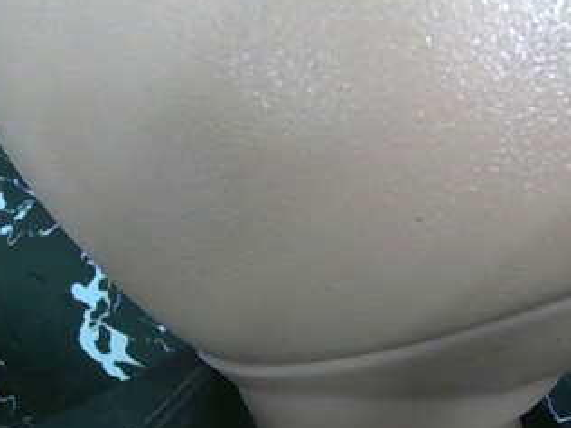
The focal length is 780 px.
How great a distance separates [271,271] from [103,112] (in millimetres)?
25

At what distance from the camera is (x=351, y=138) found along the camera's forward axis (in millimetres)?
81

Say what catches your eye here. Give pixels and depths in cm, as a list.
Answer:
- shell [503, 24]: 7.5 cm

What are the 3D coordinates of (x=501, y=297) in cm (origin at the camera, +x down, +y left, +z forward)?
(0.9, -2.4, 8.5)

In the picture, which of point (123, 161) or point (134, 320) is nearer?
point (123, 161)

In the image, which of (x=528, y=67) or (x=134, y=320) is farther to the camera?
(x=134, y=320)

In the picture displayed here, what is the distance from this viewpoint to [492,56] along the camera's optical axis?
0.076 metres

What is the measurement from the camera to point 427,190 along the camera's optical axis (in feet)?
0.268

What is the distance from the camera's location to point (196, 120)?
85mm

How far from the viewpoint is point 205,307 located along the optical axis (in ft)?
0.312

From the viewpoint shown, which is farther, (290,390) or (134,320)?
(134,320)

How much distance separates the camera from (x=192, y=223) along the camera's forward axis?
9.0cm

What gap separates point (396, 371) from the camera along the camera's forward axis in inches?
3.65

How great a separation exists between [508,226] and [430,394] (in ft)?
0.084

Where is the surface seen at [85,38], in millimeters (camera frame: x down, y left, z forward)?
(-18, 20, 86)

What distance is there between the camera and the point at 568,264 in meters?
0.083

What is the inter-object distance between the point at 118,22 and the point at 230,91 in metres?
0.013
